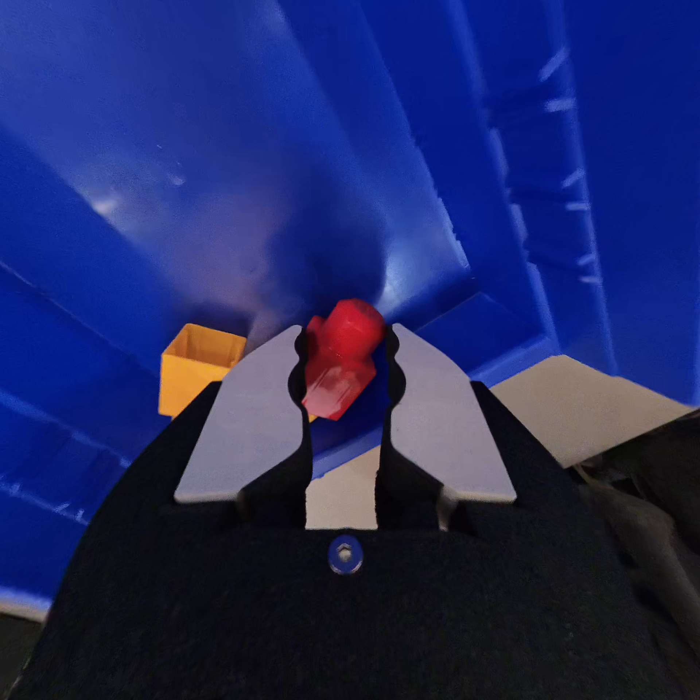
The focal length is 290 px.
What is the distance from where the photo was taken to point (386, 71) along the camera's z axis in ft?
0.365

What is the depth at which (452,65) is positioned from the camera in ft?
0.267

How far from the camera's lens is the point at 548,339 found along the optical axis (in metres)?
0.128

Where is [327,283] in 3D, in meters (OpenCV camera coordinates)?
(-0.012, -0.035, 0.154)

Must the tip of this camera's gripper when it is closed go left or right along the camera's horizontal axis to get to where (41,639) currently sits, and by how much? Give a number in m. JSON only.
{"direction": "left", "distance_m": 0.045}

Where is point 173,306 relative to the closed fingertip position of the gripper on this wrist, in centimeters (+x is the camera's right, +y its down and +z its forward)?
(-9.1, -1.3, 0.9)

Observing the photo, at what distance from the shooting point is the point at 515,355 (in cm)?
13.1

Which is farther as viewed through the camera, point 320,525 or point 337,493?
point 320,525

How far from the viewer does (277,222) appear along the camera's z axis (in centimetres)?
13.7

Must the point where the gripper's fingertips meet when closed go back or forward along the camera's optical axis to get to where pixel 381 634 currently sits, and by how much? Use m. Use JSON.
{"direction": "back", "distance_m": 0.102}

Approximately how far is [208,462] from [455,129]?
0.123 m

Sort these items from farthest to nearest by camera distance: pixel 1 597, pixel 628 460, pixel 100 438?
pixel 628 460 > pixel 100 438 > pixel 1 597

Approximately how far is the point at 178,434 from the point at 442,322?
0.454 ft

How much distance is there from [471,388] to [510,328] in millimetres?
68

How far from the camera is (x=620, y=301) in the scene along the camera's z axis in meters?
0.082

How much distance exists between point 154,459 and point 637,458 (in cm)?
52.3

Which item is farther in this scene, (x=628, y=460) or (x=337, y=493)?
(x=628, y=460)

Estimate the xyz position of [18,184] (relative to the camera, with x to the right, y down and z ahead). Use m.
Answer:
(-0.134, -0.067, 0.119)

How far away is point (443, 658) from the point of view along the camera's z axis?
1.53 inches

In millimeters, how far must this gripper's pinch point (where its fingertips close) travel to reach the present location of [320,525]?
224

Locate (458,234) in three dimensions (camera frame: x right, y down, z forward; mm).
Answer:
(53, -57, 144)

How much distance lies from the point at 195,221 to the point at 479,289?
148 mm

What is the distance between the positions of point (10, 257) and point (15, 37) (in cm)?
8.3

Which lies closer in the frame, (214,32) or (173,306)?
(214,32)

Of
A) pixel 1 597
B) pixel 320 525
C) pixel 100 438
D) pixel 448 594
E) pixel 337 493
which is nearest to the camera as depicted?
pixel 448 594

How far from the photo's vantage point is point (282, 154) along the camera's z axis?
0.403ft

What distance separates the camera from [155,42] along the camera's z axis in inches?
4.02
